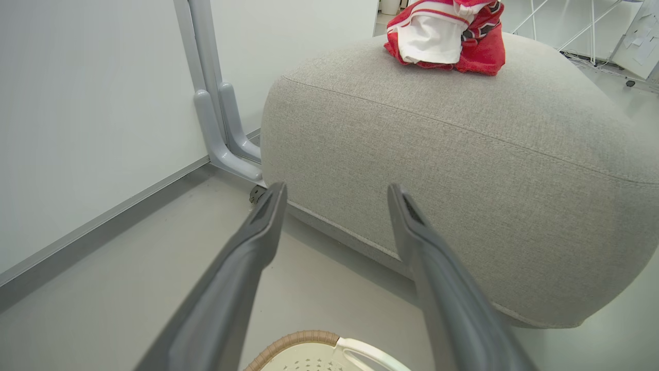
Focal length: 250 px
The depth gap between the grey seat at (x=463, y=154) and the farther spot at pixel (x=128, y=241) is 21.0 cm.
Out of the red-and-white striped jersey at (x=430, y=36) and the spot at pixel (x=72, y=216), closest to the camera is the red-and-white striped jersey at (x=430, y=36).
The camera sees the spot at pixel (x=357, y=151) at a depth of 33.7 cm.
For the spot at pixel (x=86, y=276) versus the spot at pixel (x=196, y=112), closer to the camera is the spot at pixel (x=86, y=276).
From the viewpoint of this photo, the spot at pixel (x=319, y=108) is 35.4 cm away.
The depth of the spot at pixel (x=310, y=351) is 26.9 cm.
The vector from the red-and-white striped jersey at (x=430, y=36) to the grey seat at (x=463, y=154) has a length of 17.0 cm.
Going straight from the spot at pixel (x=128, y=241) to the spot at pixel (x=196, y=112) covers 30.2 cm.
